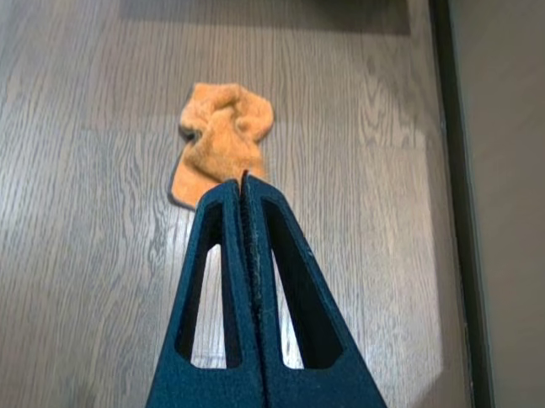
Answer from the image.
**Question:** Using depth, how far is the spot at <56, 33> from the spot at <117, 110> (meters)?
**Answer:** 0.16 m

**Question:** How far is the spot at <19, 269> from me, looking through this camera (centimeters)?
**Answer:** 64 cm

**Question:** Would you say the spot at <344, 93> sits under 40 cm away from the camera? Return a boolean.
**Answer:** False

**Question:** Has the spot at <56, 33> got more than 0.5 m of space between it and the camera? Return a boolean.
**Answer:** True

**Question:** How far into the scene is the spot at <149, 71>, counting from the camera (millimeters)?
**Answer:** 764 mm

